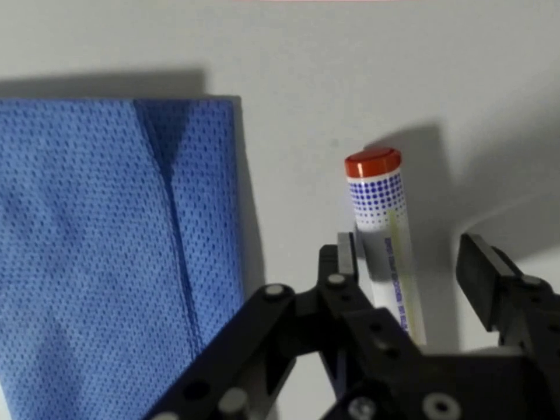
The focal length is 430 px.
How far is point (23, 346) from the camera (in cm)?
20.3
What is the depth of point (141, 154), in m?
0.160
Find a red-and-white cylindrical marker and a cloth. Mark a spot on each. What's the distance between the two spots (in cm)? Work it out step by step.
Red-and-white cylindrical marker: at (372, 165), depth ≈ 15.0 cm
Cloth: at (102, 237), depth ≈ 18.1 cm
Difference in the image plane ≈ 11.5 cm
Depth difference = 18.1 − 15.0 = 3.1 cm
Distance = √(difference in the image plane² + depth difference²) = √(11.5² + 3.1²) = 11.9 cm
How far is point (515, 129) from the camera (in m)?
0.162
